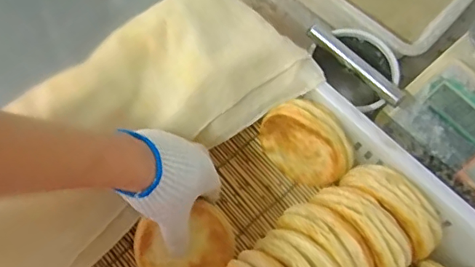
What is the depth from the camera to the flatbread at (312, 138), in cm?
55.2
